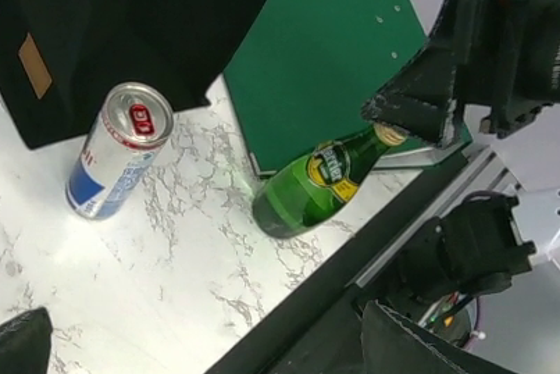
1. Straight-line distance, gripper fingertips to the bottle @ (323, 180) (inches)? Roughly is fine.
Something like 14 in.
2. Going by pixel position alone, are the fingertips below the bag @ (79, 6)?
Yes.
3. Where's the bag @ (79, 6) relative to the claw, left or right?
That's left.
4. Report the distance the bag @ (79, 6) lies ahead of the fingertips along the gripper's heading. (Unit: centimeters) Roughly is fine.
Roughly 30 cm ahead of the tips.
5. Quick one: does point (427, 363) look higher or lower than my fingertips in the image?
In the image, point (427, 363) appears lower than the fingertips.
